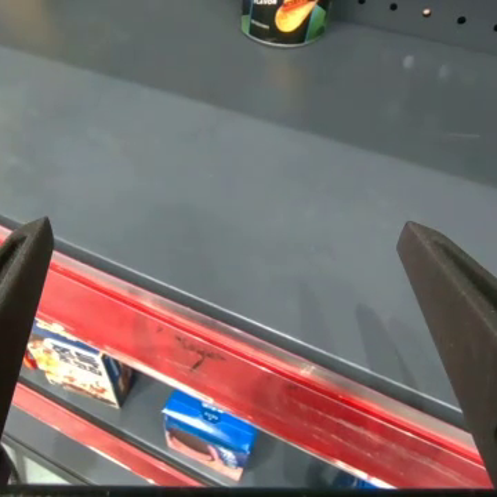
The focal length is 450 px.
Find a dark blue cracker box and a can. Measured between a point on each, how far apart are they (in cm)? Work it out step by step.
Dark blue cracker box: pixel (209, 435), depth ≈ 38.1 cm
Can: pixel (283, 22), depth ≈ 29.6 cm
Difference in the image plane ≈ 31.1 cm
Depth difference = 38.1 − 29.6 = 8.5 cm
Straight-line distance = √(difference in the image plane² + depth difference²) = √(31.1² + 8.5²) = 32.2 cm
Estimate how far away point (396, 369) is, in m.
0.168
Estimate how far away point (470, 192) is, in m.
0.218
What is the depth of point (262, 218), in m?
0.213
